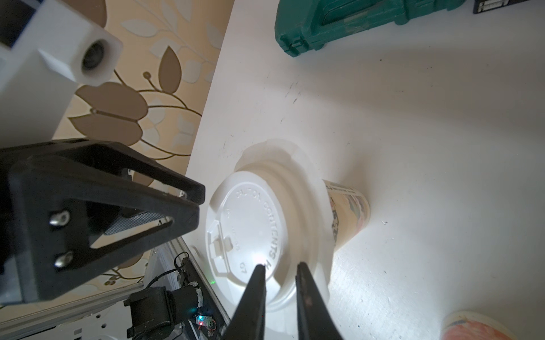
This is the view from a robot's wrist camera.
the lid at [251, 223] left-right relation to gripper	left
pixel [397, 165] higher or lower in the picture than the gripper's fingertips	higher
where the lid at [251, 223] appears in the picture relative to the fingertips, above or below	above
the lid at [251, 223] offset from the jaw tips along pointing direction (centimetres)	2.6
